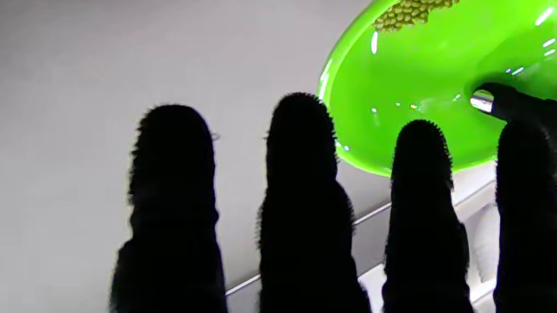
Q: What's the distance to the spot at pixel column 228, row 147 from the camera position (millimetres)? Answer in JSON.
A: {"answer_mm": 447}
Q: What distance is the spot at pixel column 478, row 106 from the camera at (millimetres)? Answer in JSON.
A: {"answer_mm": 287}
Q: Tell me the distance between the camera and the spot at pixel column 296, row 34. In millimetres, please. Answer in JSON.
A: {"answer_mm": 451}
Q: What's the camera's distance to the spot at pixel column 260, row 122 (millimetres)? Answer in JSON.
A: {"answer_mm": 450}
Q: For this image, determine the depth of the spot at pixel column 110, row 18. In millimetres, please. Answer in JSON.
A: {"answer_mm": 417}
